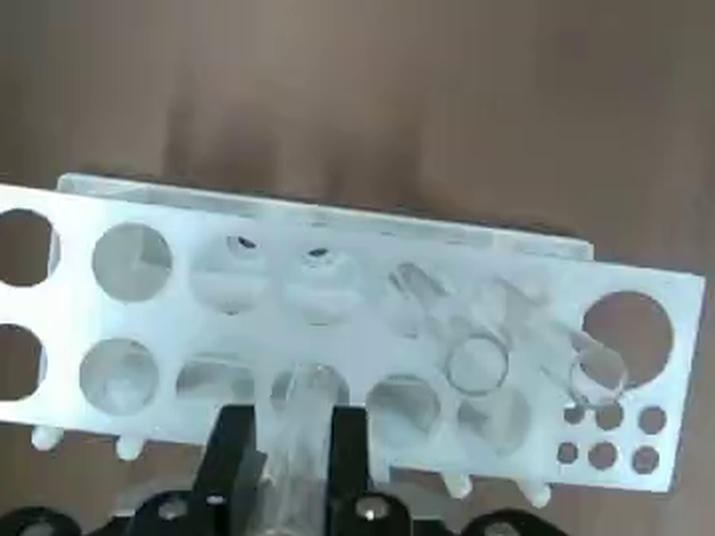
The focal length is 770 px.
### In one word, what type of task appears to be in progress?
Manipulation

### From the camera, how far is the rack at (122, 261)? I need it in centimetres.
22.7

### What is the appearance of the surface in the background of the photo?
A plain brown surface

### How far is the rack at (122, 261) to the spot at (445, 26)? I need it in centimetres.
17.0

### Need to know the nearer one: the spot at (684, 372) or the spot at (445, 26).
spot at (684, 372)

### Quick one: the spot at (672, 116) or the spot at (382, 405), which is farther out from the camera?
spot at (672, 116)

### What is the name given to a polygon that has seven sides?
A heptagon

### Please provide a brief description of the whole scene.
A white plastic rack with round holes of different sizes extends across the view above a plain brown surface. Several clear tubes rest in or on the rack, some of them tilted. At the bottom edge, the black jaws of a gripper are positioned around a clear tube.

